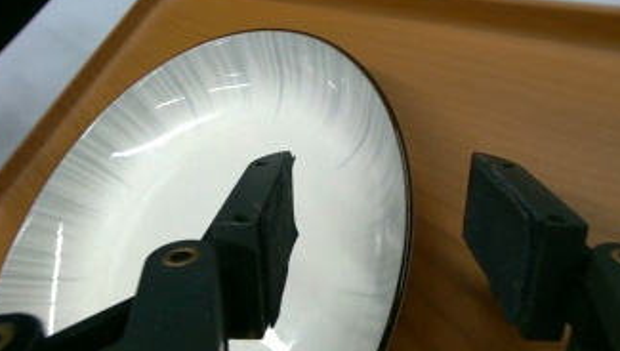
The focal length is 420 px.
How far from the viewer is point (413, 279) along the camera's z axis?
5.05 inches

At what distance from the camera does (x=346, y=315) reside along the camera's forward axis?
10.5 centimetres

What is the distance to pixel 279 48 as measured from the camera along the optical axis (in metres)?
0.170

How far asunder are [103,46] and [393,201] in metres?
0.264

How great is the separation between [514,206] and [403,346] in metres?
0.063

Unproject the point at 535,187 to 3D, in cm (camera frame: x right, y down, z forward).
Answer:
(4.6, 0.3, 8.1)

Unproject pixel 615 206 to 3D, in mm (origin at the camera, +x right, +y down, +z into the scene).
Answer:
(85, 9, 108)

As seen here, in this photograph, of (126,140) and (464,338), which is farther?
(126,140)

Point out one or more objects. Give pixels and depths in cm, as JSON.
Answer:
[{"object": "plate", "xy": [187, 199], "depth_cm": 18.9}, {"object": "tray", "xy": [607, 103], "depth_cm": 12.1}]

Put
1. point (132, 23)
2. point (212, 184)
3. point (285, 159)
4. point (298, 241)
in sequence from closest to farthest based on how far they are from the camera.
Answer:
1. point (285, 159)
2. point (298, 241)
3. point (212, 184)
4. point (132, 23)

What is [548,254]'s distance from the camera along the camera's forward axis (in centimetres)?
7.0

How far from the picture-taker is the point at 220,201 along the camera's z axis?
0.180 m

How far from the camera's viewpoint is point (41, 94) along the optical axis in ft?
1.114

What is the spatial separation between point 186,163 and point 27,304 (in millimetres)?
85

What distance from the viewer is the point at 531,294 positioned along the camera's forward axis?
0.073 metres

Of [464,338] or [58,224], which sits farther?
[58,224]

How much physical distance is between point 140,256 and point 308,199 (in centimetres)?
9.0

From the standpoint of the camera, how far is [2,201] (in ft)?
0.908
